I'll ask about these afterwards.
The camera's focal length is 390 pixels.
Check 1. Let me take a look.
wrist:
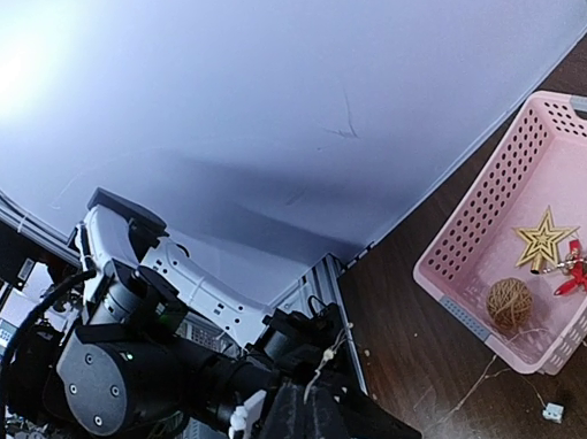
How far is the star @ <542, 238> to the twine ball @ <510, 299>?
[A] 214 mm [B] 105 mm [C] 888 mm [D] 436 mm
B
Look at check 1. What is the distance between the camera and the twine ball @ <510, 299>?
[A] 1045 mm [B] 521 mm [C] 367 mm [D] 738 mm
C
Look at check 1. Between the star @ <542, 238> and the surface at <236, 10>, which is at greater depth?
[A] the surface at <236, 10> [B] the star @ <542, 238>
A
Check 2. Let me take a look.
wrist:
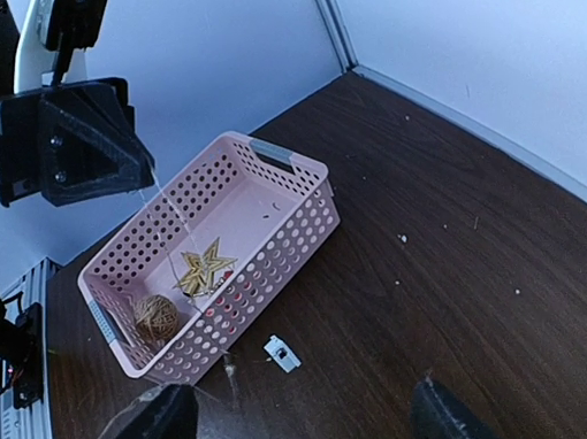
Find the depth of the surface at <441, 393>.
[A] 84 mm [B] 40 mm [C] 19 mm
A
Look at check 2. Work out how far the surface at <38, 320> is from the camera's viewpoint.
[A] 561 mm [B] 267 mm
A
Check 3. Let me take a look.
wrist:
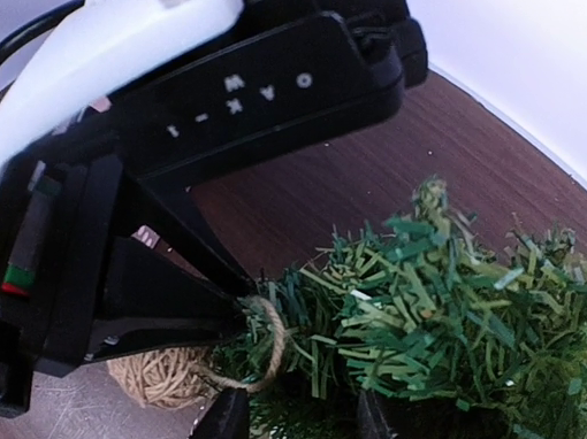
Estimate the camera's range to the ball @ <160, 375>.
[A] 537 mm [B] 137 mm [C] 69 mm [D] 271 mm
B
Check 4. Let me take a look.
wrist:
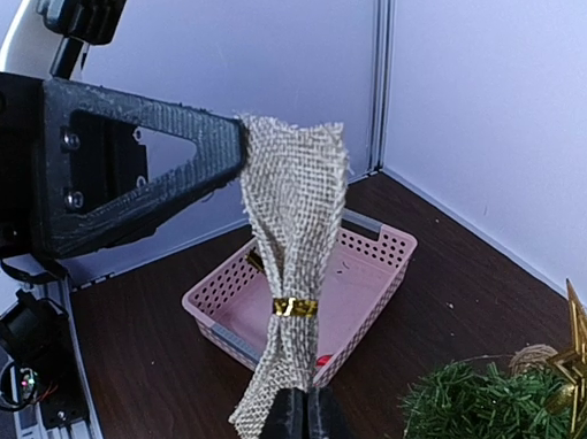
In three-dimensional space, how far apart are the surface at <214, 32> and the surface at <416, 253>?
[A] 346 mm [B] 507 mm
B
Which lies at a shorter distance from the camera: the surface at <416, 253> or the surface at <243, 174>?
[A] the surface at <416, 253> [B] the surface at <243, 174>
B
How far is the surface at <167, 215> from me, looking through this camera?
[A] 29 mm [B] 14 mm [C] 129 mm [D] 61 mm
C
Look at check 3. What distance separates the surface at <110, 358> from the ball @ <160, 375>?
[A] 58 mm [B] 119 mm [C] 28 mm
C
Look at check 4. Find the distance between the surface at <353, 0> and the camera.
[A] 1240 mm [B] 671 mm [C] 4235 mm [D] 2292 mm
B
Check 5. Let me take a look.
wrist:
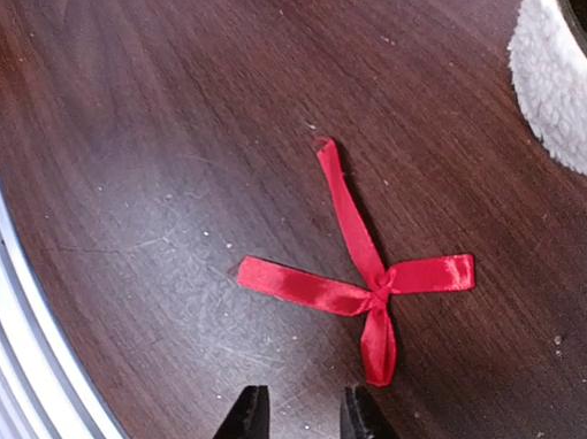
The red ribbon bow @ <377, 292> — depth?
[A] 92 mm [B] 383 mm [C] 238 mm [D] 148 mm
D
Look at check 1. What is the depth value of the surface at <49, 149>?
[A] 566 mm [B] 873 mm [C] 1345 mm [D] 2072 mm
A
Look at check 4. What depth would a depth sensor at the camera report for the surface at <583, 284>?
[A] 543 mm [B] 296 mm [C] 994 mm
A
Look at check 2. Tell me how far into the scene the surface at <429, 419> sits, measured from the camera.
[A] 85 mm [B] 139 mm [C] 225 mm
A
